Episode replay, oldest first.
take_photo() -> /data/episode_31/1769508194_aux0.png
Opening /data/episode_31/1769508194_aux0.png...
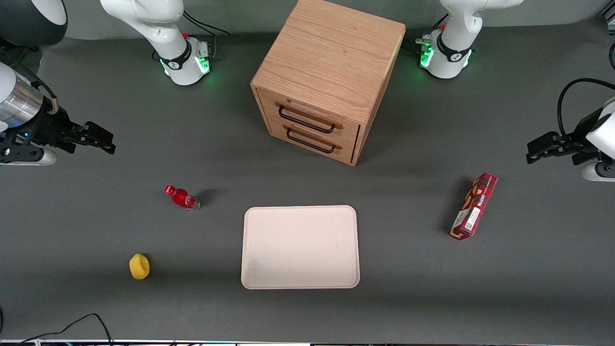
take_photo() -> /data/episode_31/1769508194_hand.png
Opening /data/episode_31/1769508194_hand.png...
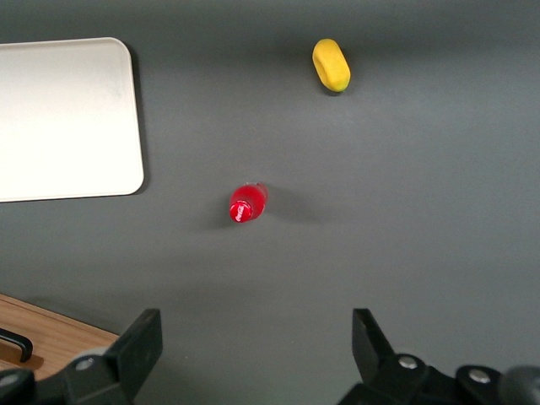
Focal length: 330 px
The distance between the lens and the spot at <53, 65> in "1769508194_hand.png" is 545 mm.
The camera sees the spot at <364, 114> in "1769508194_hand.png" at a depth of 534 mm.
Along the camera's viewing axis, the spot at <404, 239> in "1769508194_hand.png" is 559 mm out.
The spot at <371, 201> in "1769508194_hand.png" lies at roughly 552 mm from the camera.
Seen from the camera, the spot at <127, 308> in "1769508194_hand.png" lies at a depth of 598 mm.
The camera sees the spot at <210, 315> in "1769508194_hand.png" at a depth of 597 mm.
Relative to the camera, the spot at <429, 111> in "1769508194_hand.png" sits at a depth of 528 mm.
